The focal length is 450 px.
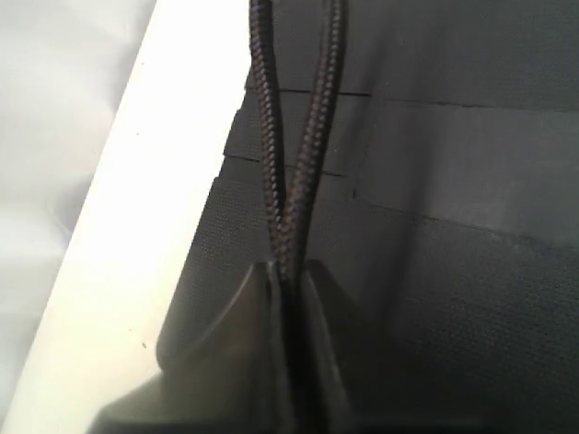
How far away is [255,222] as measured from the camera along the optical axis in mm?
214

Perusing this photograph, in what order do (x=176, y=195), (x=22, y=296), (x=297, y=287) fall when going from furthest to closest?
(x=22, y=296) → (x=176, y=195) → (x=297, y=287)

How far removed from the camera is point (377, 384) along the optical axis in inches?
2.47

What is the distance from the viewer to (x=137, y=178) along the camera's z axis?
1.269ft

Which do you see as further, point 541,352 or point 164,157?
point 164,157

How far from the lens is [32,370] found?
1.340 ft

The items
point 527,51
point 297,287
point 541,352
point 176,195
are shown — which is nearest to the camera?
point 297,287

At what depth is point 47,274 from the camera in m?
0.414

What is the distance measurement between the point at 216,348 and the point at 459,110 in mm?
138

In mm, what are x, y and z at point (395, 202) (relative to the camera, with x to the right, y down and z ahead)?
(42, -6, 178)

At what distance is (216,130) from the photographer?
1.132ft

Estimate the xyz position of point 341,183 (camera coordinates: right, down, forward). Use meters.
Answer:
(0.022, -0.014, 0.193)

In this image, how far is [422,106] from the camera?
181 mm

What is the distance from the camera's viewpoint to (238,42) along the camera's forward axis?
1.161ft

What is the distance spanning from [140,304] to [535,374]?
0.916 ft

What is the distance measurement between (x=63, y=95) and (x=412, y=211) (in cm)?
34.7

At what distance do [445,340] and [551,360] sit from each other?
0.103 feet

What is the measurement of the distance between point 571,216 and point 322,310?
10.2 centimetres

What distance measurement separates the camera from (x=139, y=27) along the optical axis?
1.425 feet

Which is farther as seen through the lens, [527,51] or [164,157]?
[164,157]

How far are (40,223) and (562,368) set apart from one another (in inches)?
15.89

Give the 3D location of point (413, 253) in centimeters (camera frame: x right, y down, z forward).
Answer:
(4.6, 1.3, 17.0)

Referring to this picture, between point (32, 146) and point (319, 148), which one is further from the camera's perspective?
point (32, 146)
